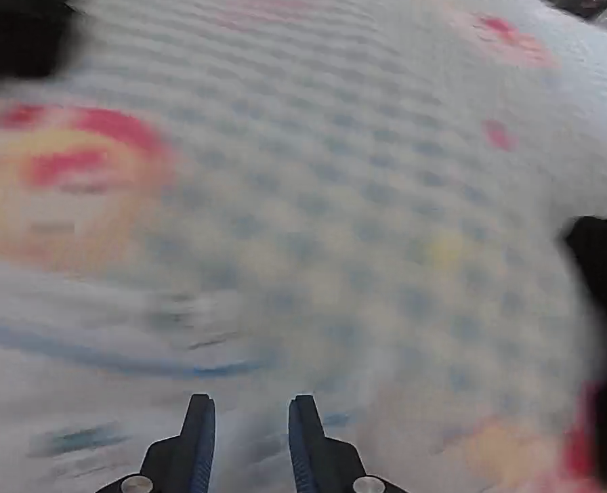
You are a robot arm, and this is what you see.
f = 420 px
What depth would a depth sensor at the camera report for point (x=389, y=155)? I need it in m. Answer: 0.270 m
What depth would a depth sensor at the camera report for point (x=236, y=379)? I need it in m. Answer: 0.158 m
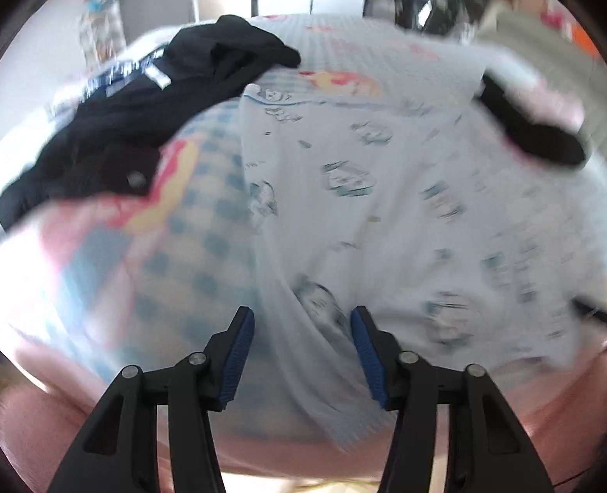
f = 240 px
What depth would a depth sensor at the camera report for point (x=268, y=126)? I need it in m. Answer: 0.190 m
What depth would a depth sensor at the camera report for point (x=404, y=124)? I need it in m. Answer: 0.220 m
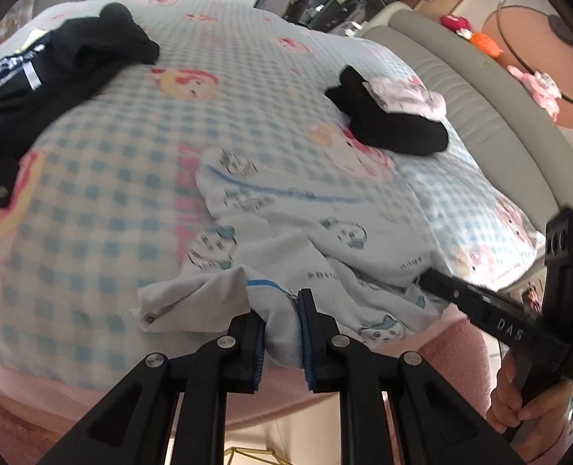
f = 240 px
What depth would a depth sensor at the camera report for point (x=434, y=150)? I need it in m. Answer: 0.497 m
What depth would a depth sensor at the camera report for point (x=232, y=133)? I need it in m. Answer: 0.266 m
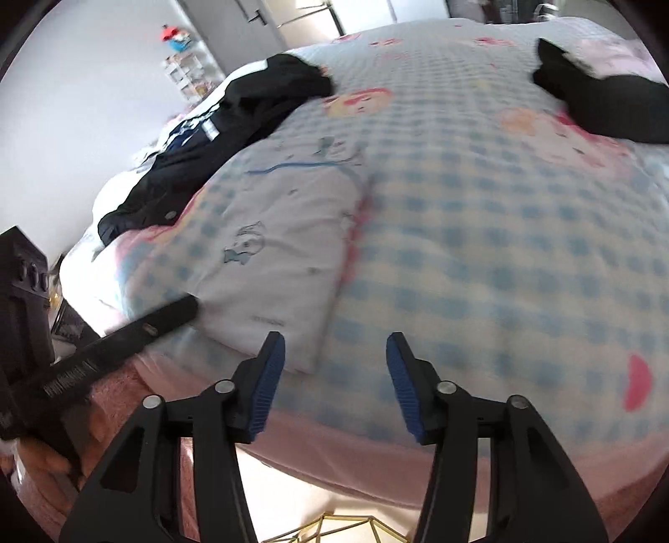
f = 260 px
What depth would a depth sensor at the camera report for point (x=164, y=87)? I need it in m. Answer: 1.589 m
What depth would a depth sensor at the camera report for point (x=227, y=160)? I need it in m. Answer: 0.343 m
